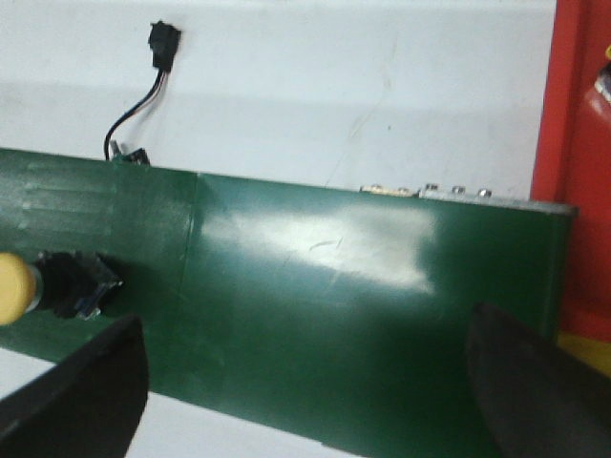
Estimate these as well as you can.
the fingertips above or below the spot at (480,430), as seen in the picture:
Above
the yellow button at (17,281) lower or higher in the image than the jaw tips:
Higher
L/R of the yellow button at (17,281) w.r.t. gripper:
Left
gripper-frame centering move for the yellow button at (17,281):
6.2 in to the left; 2.0 in down
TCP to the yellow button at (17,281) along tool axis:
5.1 in
